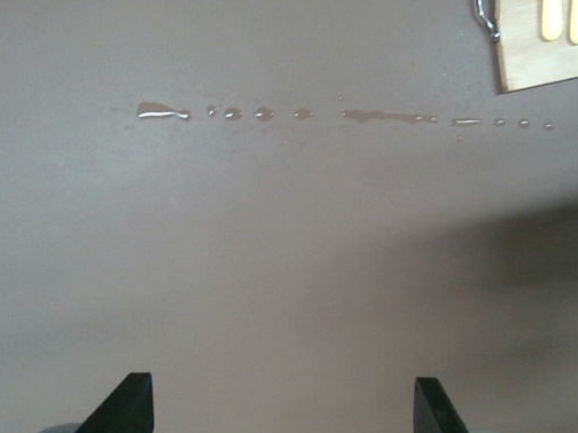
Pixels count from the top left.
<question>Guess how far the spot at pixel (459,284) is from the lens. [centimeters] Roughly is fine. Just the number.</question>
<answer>56</answer>
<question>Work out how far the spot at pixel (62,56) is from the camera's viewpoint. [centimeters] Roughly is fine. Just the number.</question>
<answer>53</answer>
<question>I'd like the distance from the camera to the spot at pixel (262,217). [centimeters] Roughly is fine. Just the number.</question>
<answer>56</answer>
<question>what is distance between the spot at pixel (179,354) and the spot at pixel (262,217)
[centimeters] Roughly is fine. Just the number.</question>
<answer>22</answer>
